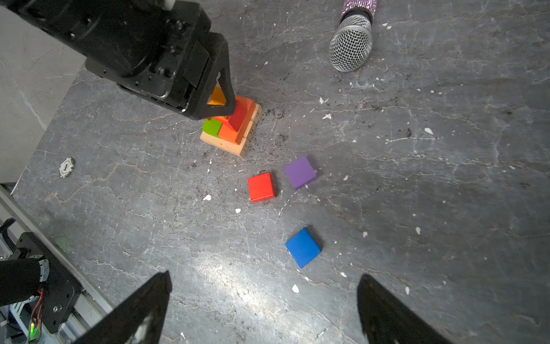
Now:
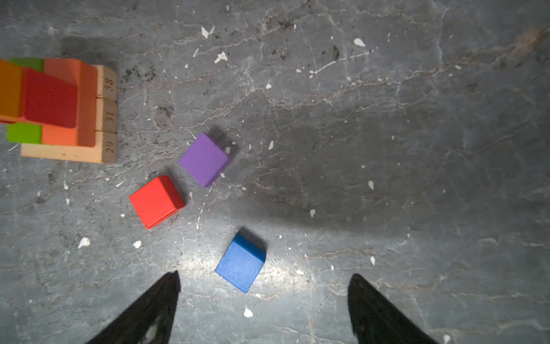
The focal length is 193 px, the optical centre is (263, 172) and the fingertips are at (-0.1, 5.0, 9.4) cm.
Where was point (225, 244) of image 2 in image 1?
[293, 232]
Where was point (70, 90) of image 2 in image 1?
[244, 112]
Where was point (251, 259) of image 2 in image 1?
[310, 249]
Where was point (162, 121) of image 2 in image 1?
[278, 142]
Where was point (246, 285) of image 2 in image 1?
[300, 266]
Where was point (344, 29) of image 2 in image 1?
[418, 119]
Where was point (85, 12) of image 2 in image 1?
[256, 76]
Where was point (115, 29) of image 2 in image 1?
[269, 87]
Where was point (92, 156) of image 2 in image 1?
[236, 150]
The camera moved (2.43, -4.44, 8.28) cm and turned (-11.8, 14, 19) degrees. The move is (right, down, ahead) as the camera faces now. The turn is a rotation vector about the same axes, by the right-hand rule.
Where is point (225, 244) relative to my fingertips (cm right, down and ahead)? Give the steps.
Same point in image 1: (293, 232)
Lens distortion: small
Corrected for the turn = (293, 232) rotated by (11.8, -14, -19) degrees = (257, 186)
Shift in y = 186 - 244 = -58 px
Pixels from centre = 186 - 172 = 14 px
Depth = (focal length * move down - pixels from centre * move ahead) / shift = (193 * (-4.44) - 14 * 8.28) / (-58) = (-856.92 - 115.92) / (-58) = -972.84 / (-58) = 16.8 cm
Right of the camera ~ -3.3 cm
Down from the camera ~ 5.9 cm
From the fingertips = (right, down, depth) - fingertips = (-3.3, 5.9, 16.8) - (-0.1, 5.0, 9.4) = (-3.2, 0.9, 7.4) cm
Is that point where the fingertips would close? no
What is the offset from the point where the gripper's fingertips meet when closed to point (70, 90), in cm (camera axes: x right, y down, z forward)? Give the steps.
Same point in image 1: (244, 112)
Lens distortion: small
Corrected for the turn = (244, 112) rotated by (11.8, -14, -19) degrees = (161, 79)
Shift in x = 161 - 70 = 91 px
Pixels from centre = 161 - 263 = -102 px
Depth = (focal length * move right - pixels from centre * move ahead) / shift = (193 * 2.43 - (-102) * 8.28) / 91 = (468.99 - (-844.56)) / 91 = 1313.55 / 91 = 14.4 cm
Right of the camera ~ -14.4 cm
Down from the camera ~ -5.7 cm
From the fingertips = (right, down, depth) - fingertips = (-14.4, -5.7, 14.4) - (-0.1, 5.0, 9.4) = (-14.3, -10.7, 5.0) cm
Is that point where the fingertips would close? no
